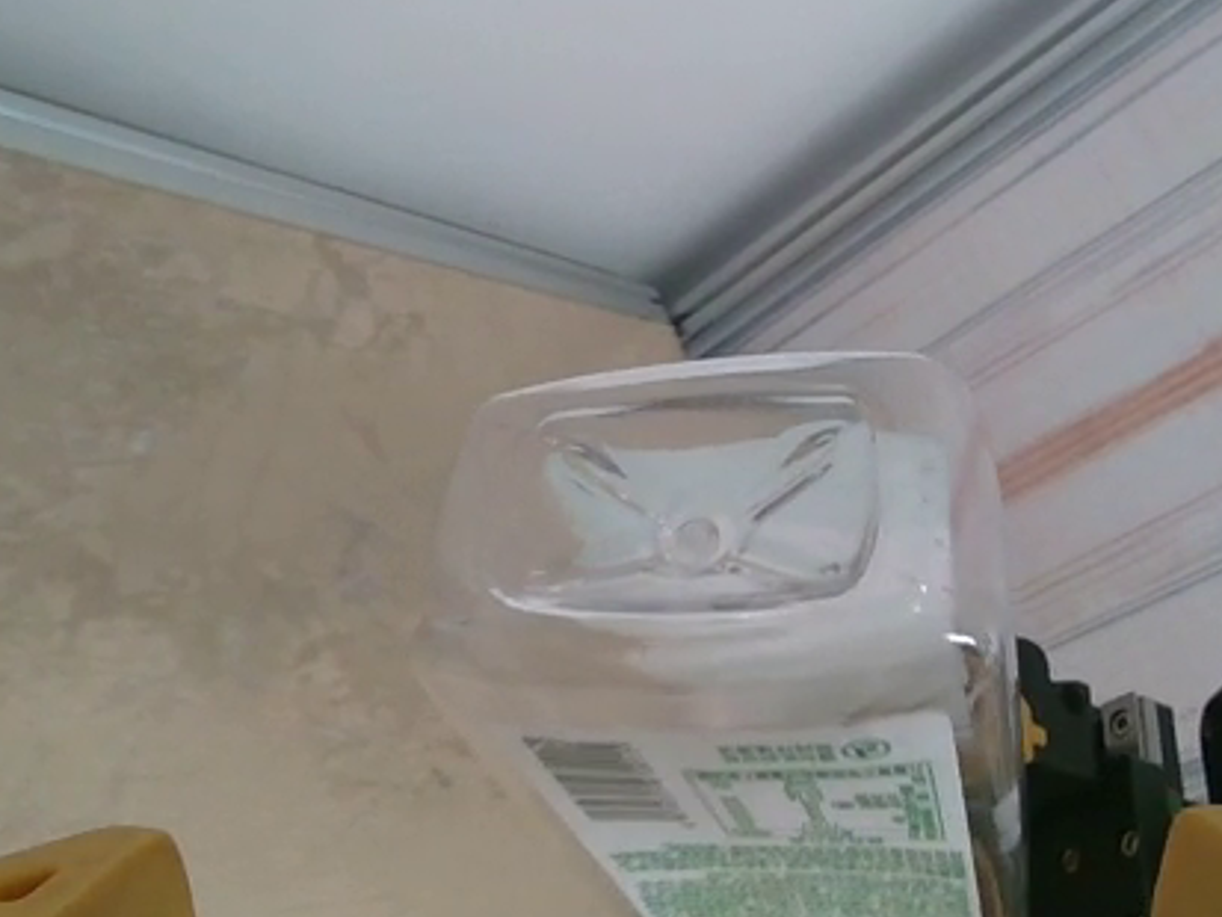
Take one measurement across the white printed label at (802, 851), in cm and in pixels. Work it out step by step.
Actual size ≈ 5.2 cm
Edge pixels: (599, 861), (968, 843)
Size in pixels = √((968 - 599)² + (861 - 843)²) = 369 px
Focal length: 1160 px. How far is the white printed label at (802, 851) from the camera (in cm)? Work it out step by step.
Depth = focal length × actual size / size in pixels = 1160 × 5.2 / 369 = 16.3 cm
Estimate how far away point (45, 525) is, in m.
0.465
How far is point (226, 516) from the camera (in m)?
0.532
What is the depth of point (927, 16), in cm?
85.1
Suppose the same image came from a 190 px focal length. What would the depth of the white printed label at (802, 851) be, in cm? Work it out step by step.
Depth = focal length × actual size / size in pixels = 190 × 5.2 / 369 = 2.7 cm
